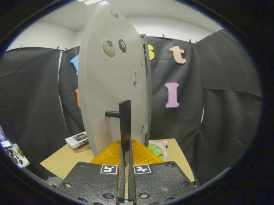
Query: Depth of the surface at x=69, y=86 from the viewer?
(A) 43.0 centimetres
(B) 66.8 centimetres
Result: (B) 66.8 centimetres
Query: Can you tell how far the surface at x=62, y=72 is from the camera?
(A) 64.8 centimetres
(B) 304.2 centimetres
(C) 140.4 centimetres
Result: (A) 64.8 centimetres
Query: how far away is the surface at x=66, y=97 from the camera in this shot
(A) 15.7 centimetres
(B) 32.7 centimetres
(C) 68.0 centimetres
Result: (C) 68.0 centimetres
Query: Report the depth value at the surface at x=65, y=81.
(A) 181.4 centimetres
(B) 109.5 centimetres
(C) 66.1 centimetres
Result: (C) 66.1 centimetres
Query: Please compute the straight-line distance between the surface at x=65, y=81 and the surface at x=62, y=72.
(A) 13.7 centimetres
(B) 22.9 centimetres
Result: (A) 13.7 centimetres
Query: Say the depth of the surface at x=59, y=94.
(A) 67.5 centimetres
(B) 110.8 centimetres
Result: (A) 67.5 centimetres
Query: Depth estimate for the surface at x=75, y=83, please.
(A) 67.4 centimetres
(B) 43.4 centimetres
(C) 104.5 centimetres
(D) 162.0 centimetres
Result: (A) 67.4 centimetres
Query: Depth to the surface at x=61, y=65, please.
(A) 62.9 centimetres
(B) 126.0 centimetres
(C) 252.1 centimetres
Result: (A) 62.9 centimetres
